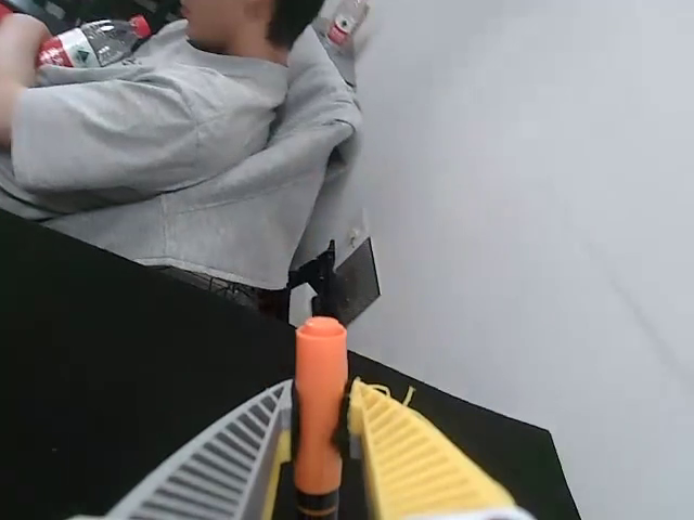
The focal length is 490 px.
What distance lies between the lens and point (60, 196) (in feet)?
1.990

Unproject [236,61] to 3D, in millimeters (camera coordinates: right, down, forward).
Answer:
(-128, -254, 638)

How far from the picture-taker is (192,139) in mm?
604

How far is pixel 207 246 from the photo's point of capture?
65.0 cm

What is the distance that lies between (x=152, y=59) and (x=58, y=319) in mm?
321

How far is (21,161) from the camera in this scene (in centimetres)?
55.6

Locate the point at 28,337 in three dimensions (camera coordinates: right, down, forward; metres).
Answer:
(-0.259, 0.068, 0.416)

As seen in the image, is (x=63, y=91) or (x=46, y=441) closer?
(x=46, y=441)

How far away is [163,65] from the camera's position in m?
0.577

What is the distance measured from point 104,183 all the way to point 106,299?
7.02 inches

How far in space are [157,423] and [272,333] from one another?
0.181 m

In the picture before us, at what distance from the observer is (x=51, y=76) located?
585 mm

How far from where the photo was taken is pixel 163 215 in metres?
0.636

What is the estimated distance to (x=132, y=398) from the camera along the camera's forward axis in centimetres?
43.2

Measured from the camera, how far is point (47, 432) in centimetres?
37.6

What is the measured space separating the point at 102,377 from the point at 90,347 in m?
0.031

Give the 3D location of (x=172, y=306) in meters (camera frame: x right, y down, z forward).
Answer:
(-0.173, 0.052, 0.522)

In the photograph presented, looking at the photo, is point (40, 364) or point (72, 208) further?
point (72, 208)

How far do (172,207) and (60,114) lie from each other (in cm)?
16.1

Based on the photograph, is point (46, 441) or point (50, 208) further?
point (50, 208)

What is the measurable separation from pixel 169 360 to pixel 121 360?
0.044 meters
